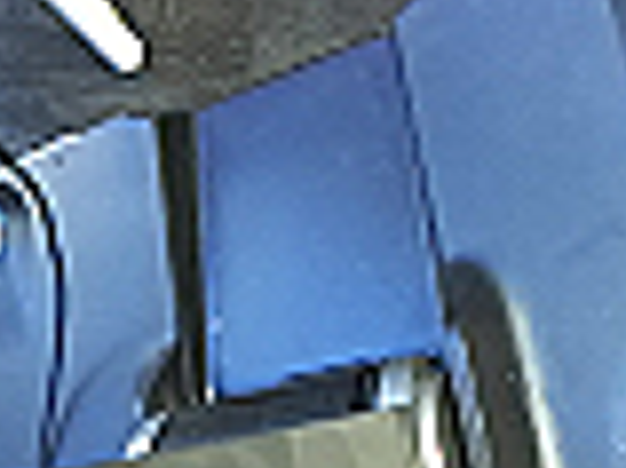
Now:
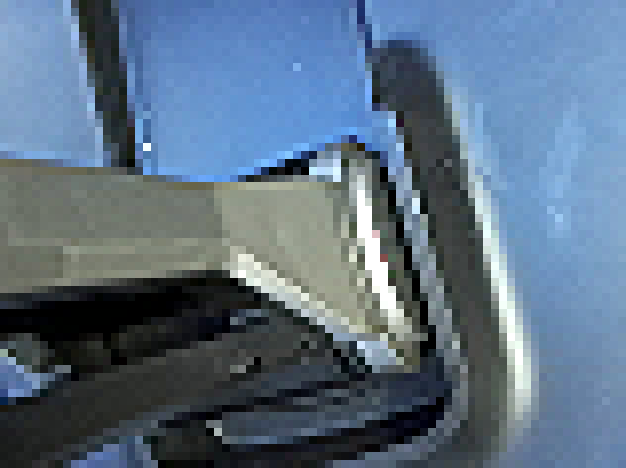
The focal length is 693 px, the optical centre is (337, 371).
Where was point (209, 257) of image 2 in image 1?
out of view
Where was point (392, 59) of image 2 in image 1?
[463, 278]
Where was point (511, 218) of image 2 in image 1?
[573, 440]
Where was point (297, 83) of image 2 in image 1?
[365, 283]
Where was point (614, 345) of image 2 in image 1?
out of view
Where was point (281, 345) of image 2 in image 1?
out of view
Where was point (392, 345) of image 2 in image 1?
out of view
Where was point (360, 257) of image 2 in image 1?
out of view
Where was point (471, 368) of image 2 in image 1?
out of view
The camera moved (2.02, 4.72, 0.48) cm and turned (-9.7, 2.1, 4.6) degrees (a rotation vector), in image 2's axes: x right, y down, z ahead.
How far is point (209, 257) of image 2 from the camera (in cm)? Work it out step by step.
Match in image 1: out of view, so can't triangulate
Estimated depth ≈ 23.9 cm
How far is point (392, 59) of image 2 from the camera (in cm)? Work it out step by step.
Match in image 1: (463, 278)
Lens distortion: small
With the camera's turn undone = (463, 278) rotated by (9.7, -2.1, -4.6) degrees = (428, 146)
Disparity in y = 146 − 59 = 87 px
Pixels from centre = 146 − 371 = -225 px
Depth = (focal length × move down − pixels from centre × move ahead) ÷ disparity = (693 × 4.72 − (-225) × 0.48) ÷ 87 = (3270.96 − (-108)) ÷ 87 = 3378.96 ÷ 87 = 38.8 cm
